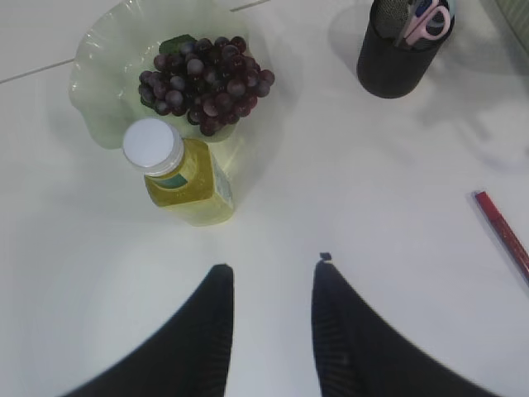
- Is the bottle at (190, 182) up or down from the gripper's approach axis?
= down
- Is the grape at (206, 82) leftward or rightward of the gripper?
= left
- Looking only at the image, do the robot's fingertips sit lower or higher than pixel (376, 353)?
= Higher.
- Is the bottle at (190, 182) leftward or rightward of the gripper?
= left
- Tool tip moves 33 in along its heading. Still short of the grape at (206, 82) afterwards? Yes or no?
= No.
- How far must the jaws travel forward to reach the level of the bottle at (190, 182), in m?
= 0.222
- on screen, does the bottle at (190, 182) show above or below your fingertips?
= Above.
